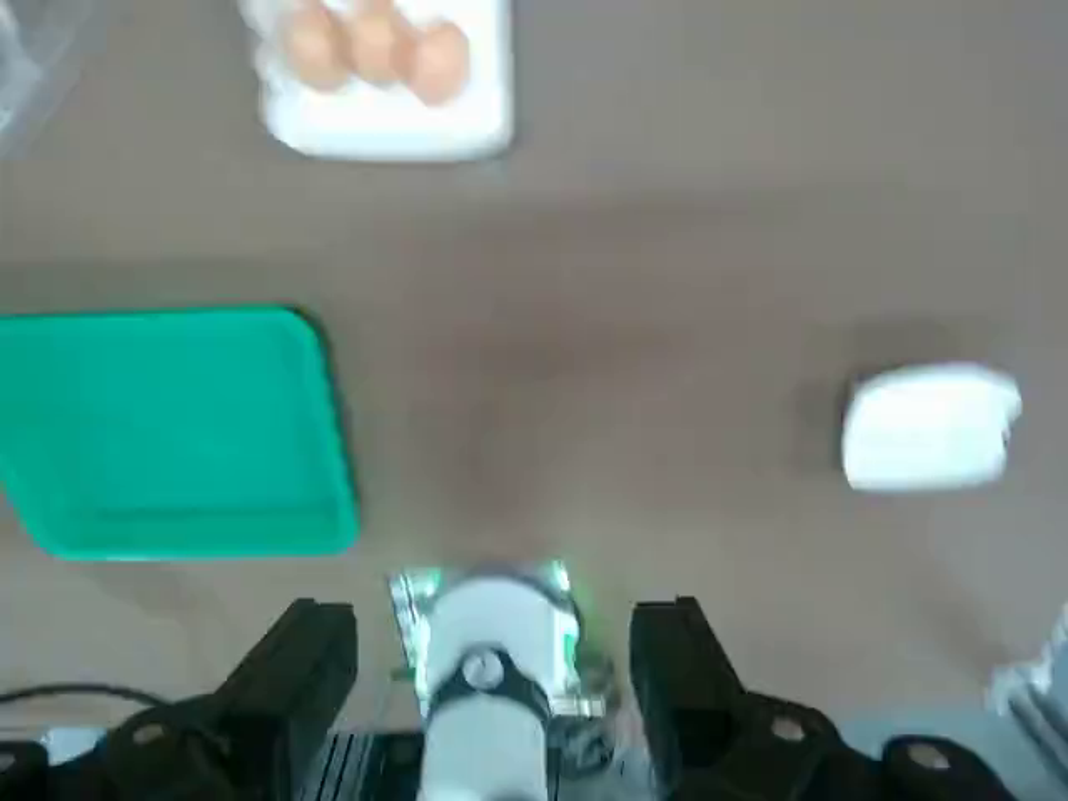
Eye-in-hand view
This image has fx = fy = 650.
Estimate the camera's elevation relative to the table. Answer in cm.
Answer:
53.6
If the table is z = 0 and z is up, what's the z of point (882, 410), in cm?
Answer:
3.1
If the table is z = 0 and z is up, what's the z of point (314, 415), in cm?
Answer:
1.8
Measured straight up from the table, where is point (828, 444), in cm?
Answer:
0.0
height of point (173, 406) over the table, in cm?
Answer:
0.0
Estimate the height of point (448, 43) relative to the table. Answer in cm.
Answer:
2.9
